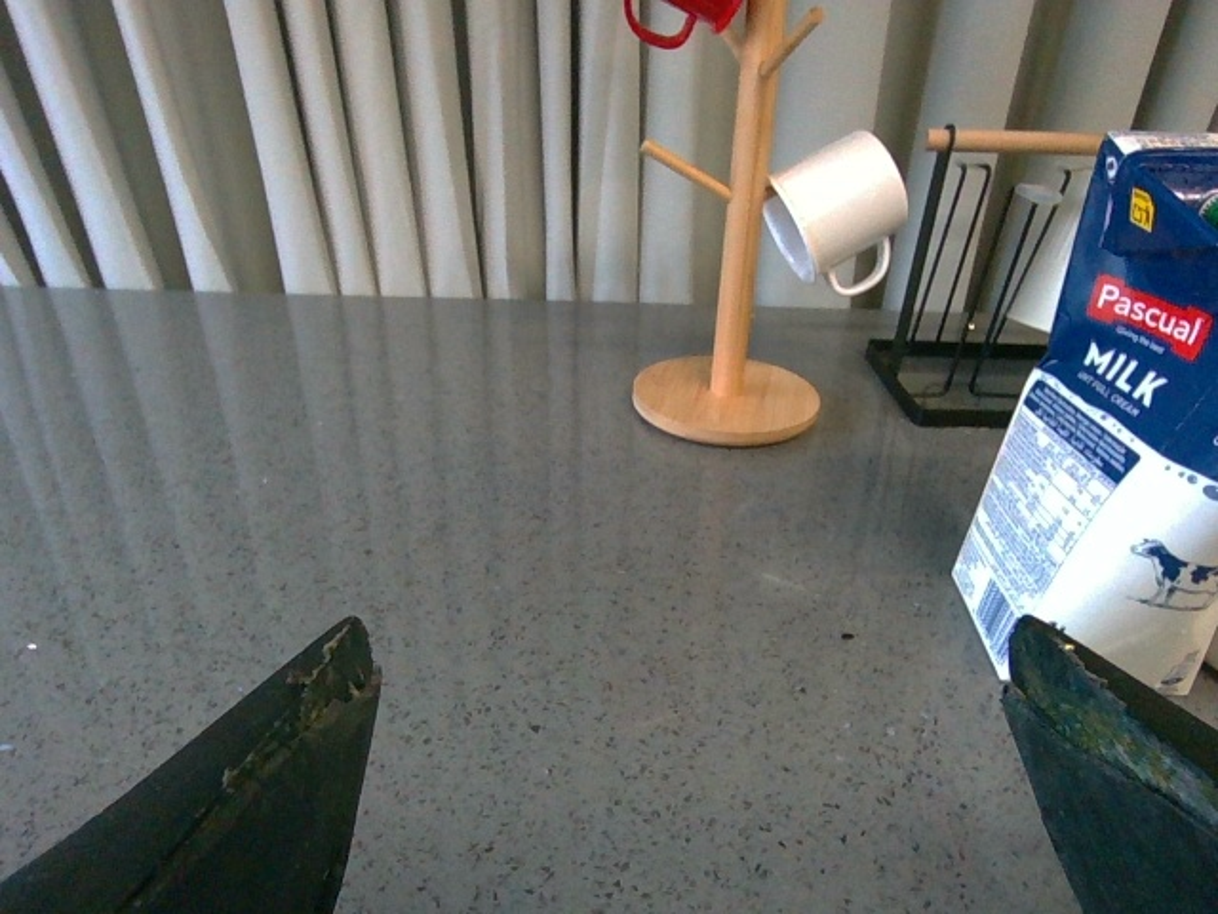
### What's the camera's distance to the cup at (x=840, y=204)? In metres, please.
Approx. 0.441 m.

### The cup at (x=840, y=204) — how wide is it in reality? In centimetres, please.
Approx. 8.4 cm.

